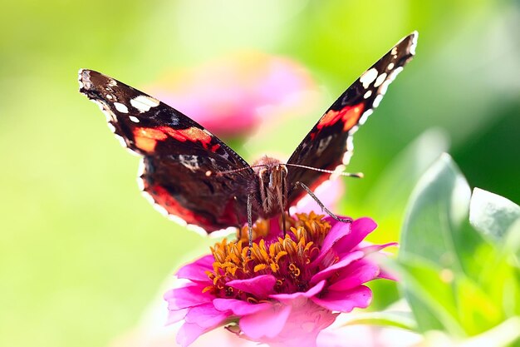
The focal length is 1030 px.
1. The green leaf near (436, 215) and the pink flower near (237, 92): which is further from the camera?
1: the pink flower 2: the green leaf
1
